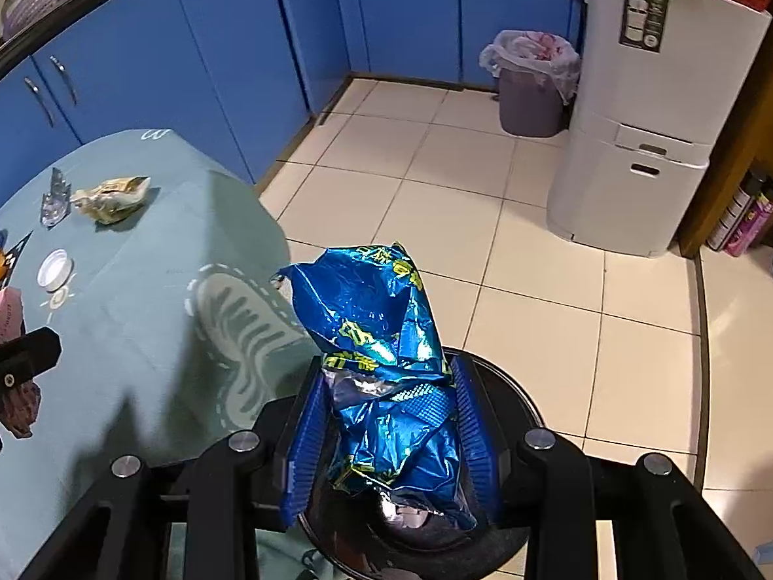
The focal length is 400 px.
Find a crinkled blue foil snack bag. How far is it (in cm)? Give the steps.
Position in the image: (360, 301)
Endpoints: (332, 405), (450, 376)
Apparent size = √((450 − 332)² + (405 − 376)²) = 122 px
True size ≈ 3.4 cm
Distance from the camera = focal length × true size ÷ apparent size = 400 × 3.4 ÷ 122 = 11.1 cm
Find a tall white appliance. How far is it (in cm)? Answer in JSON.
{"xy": [669, 50], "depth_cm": 49.7}
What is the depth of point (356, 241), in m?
1.033
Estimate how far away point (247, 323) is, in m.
0.318
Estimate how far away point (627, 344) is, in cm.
77.9
